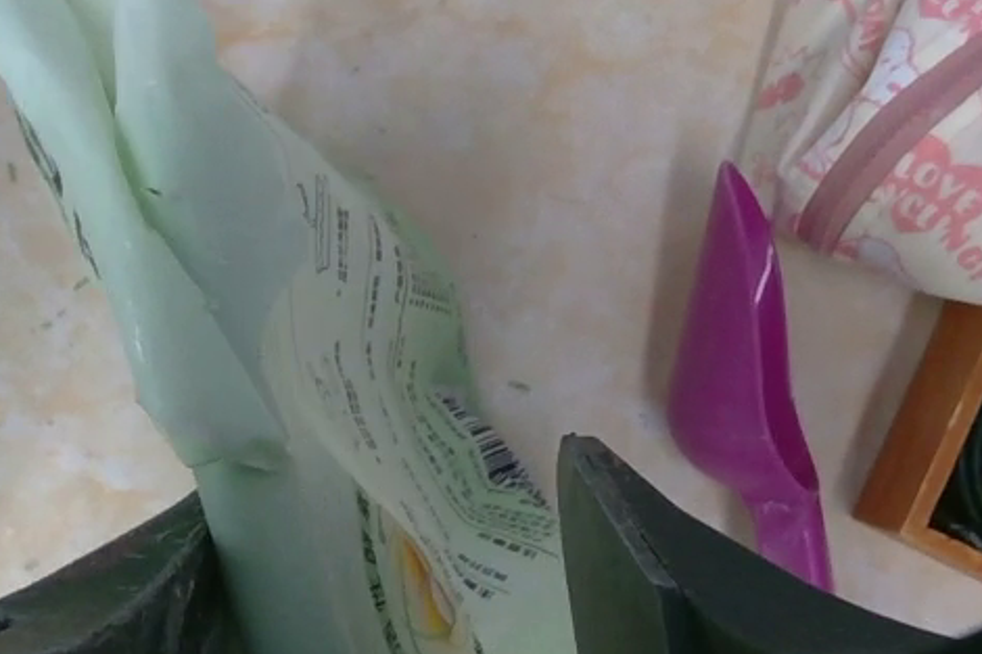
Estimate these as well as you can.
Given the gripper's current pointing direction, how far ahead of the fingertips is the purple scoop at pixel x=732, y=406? Roughly 3.8 inches.
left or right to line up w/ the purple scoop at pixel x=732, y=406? From what I can see, right.
